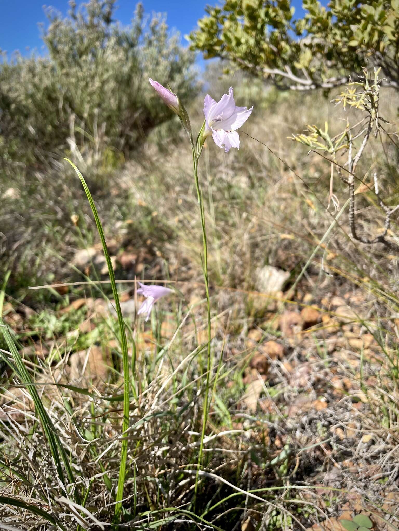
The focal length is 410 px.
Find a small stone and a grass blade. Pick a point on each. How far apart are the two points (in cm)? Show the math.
Small stone: at (90, 365), depth ~ 67.7 cm
Grass blade: at (123, 355), depth ~ 35.8 cm
Gap in the image plane ~ 14.4 cm
Depth gap = 67.7 - 35.8 = 31.9 cm
Distance = sqrt(gap in the image plane**2 + depth gap**2) = sqrt(14.4**2 + 31.9**2) = 35.0 cm
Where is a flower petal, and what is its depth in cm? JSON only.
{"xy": [222, 109], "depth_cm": 37.3}
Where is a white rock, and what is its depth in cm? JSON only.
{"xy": [270, 279], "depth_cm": 87.4}
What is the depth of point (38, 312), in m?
0.916
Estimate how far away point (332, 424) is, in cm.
56.7
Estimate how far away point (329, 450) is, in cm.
54.2
